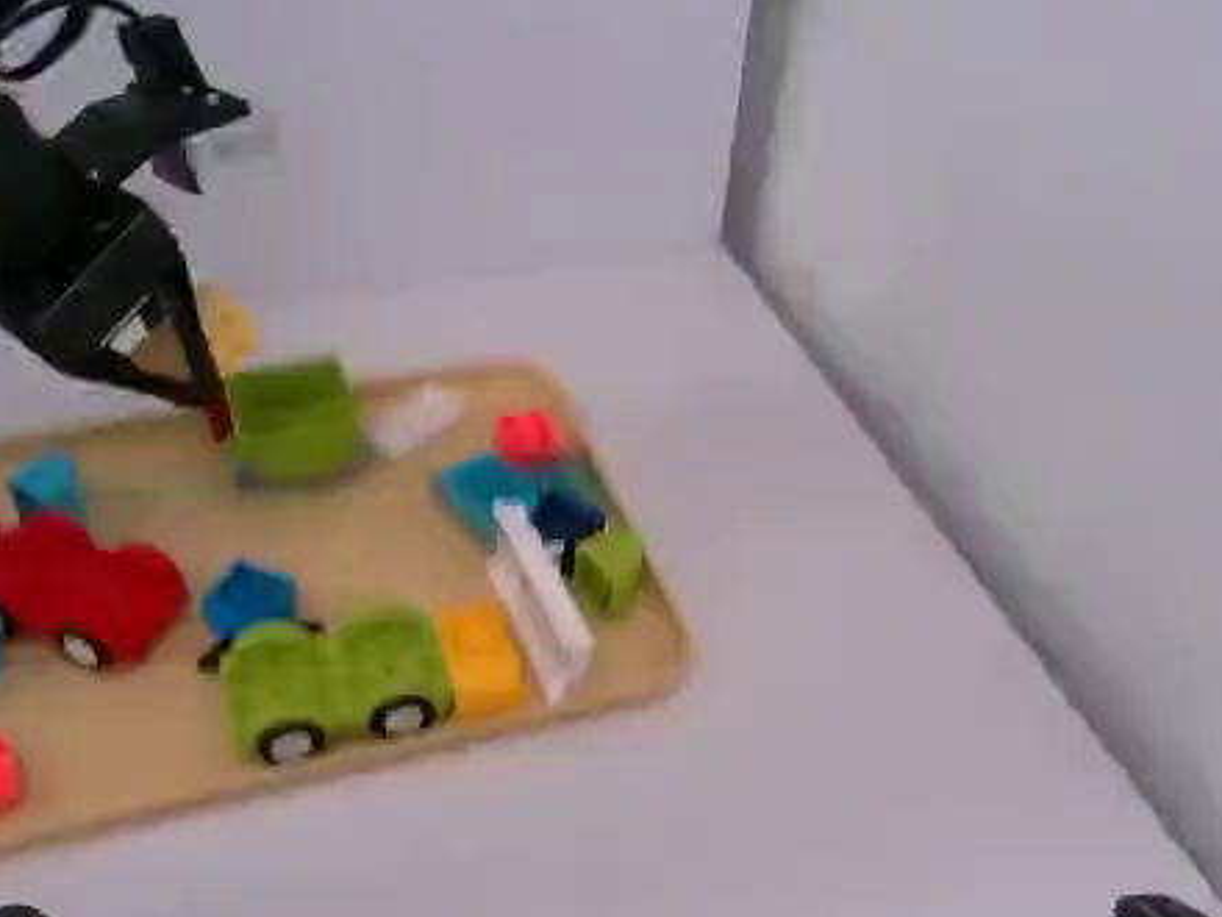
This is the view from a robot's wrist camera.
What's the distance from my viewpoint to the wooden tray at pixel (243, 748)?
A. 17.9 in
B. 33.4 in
A. 17.9 in
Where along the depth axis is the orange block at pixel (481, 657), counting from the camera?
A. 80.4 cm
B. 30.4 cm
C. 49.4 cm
C. 49.4 cm
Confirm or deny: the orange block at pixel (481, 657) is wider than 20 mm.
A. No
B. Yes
B. Yes
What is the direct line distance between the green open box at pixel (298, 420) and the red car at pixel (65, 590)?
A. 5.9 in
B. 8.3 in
A. 5.9 in
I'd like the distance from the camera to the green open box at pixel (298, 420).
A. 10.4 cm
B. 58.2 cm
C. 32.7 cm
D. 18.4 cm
B. 58.2 cm
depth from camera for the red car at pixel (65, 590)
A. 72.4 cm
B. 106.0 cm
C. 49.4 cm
C. 49.4 cm
